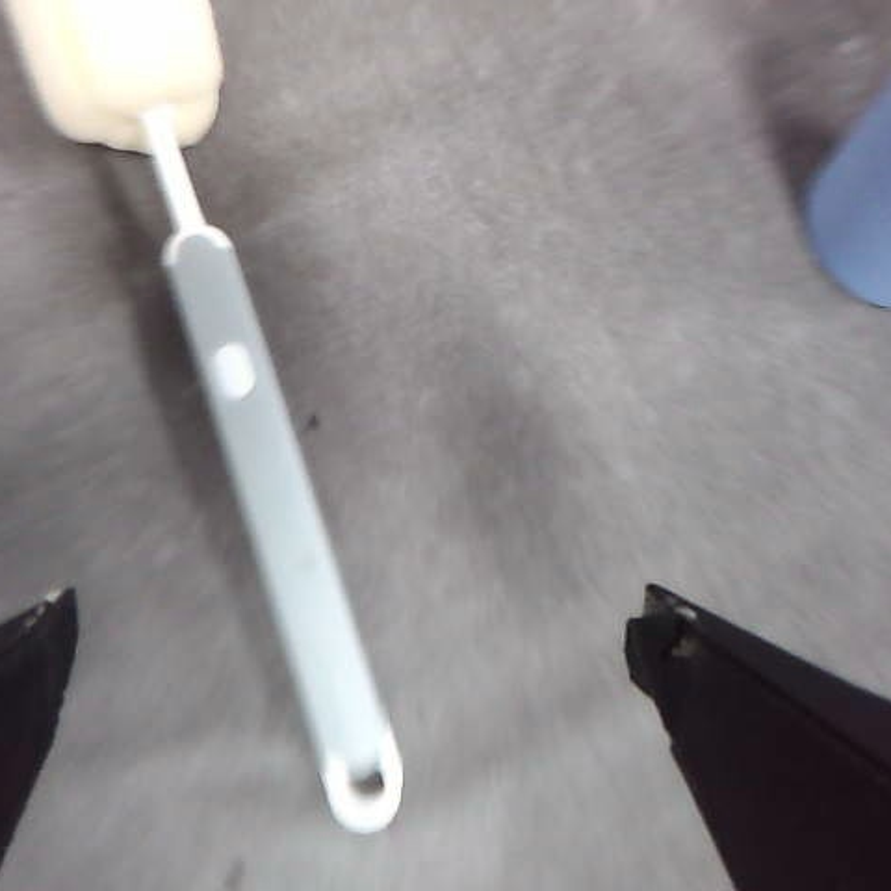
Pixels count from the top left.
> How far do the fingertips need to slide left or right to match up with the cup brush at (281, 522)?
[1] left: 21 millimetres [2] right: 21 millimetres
[1]
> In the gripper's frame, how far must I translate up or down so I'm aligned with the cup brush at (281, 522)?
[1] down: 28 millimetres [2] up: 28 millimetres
[1]
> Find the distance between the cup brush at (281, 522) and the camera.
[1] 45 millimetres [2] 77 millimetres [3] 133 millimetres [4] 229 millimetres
[4]
